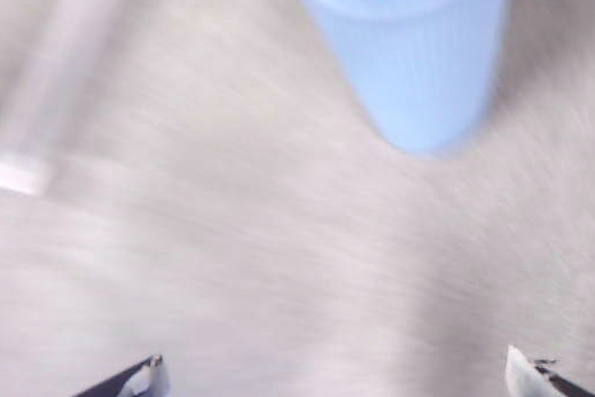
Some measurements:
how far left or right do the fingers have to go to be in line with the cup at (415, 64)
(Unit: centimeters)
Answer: Right 2.9 cm.
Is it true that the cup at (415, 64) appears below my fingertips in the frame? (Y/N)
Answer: N.
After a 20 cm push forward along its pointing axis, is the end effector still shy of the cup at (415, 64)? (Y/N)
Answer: N.
